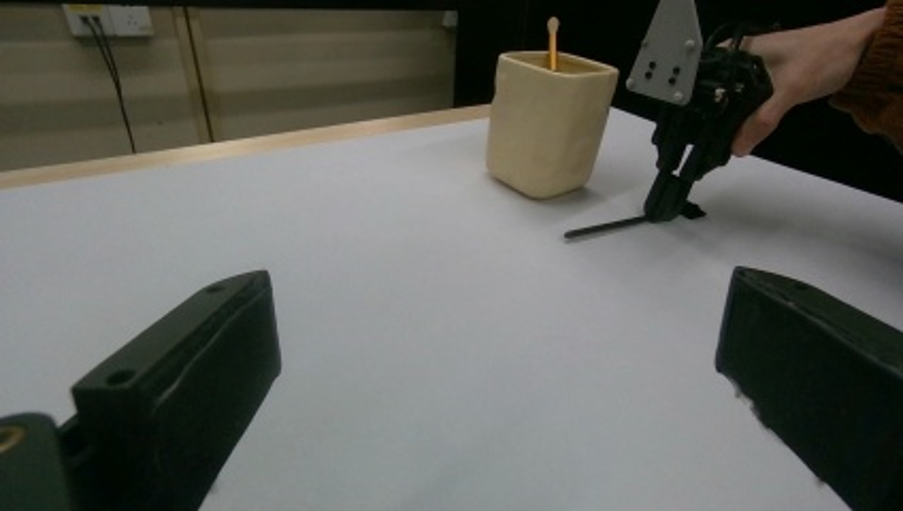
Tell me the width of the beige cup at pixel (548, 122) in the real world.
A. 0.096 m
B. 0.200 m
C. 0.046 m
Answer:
A
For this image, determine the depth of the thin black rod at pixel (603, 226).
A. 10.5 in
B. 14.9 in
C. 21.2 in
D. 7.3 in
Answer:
B
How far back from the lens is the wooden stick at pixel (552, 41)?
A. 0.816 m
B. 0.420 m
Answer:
B
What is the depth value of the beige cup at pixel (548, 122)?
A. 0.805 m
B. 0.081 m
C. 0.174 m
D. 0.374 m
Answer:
D
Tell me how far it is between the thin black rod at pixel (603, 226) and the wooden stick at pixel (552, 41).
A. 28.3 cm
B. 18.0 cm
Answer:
B
